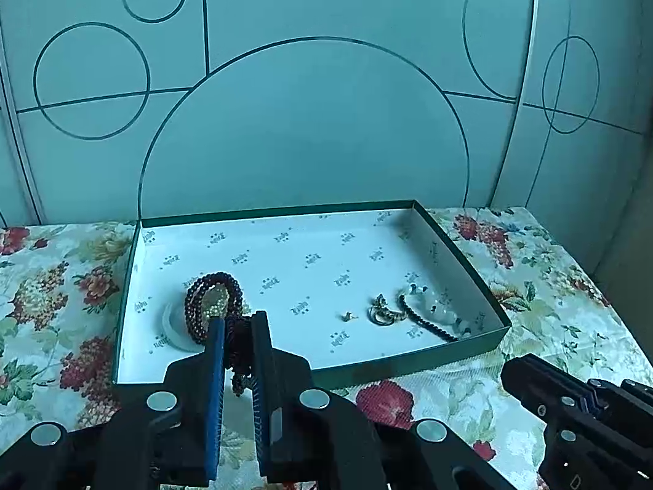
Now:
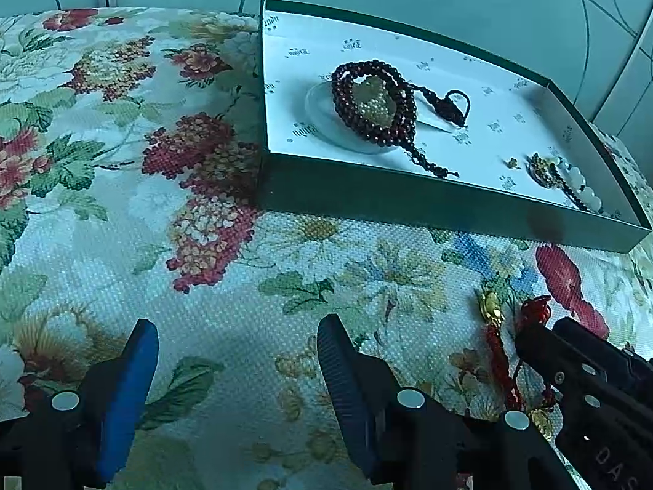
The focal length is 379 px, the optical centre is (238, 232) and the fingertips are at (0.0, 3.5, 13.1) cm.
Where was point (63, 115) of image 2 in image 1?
[11, 343]
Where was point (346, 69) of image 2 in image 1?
[199, 283]
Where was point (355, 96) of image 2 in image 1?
[204, 304]
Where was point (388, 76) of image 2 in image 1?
[228, 284]
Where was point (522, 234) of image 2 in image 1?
[343, 384]
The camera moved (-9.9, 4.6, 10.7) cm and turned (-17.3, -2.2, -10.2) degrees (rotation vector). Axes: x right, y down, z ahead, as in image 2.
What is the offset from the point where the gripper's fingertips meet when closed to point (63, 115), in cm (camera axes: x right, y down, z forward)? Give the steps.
In image 1: (11, 343)
Lens distortion: too large to triangulate
Depth ≈ 21.2 cm
Right of the camera ≈ -11.1 cm
Down from the camera ≈ -7.4 cm
From the fingertips = (right, down, depth) - fingertips = (-11.1, -7.4, 21.2) - (0.0, 3.5, 13.1) = (-11.1, -10.9, 8.1) cm
Between the fingers? no
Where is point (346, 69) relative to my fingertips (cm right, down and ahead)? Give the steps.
In image 1: (199, 283)
Lens distortion: too large to triangulate
Depth ≈ 22.2 cm
Right of the camera ≈ 7.0 cm
Down from the camera ≈ -10.6 cm
From the fingertips = (right, down, depth) - fingertips = (7.0, -10.6, 22.2) - (0.0, 3.5, 13.1) = (7.0, -14.1, 9.1) cm
Between the fingers? no
